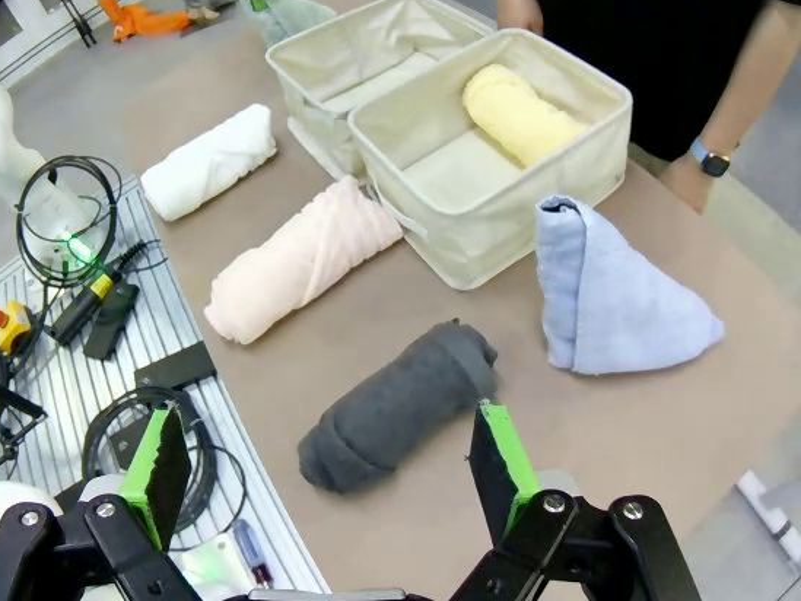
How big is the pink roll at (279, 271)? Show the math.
Physical span ≈ 24.0 cm
Edges: (209, 321), (377, 203)
Apparent span = sqrt((377 - 209)^2 + (321 - 203)^2) = 205 px
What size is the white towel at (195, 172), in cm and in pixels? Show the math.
Physical span ≈ 20.7 cm
Edges: (150, 202), (269, 125)
Apparent span = sqrt((269 - 150)^2 + (202 - 125)^2) = 142 px
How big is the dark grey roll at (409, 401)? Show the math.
Physical span ≈ 21.1 cm
Edges: (308, 479), (486, 343)
Apparent span = sqrt((486 - 308)^2 + (479 - 343)^2) = 224 px
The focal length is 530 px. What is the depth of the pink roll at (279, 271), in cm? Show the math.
Depth = focal length * physical span / apparent span = 530 * 24.0 / 205 = 62.0 cm
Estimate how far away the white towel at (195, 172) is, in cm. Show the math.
Depth = focal length * physical span / apparent span = 530 * 20.7 / 142 = 77.3 cm
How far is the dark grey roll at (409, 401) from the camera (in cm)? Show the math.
Depth = focal length * physical span / apparent span = 530 * 21.1 / 224 = 49.9 cm
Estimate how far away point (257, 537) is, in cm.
61.8
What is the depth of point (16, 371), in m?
0.871
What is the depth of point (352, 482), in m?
0.450
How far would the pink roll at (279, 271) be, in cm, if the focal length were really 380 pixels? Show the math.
Depth = focal length * physical span / apparent span = 380 * 24.0 / 205 = 44.5 cm
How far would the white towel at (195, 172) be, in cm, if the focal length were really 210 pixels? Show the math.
Depth = focal length * physical span / apparent span = 210 * 20.7 / 142 = 30.6 cm
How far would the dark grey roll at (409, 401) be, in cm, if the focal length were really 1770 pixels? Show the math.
Depth = focal length * physical span / apparent span = 1770 * 21.1 / 224 = 166.7 cm
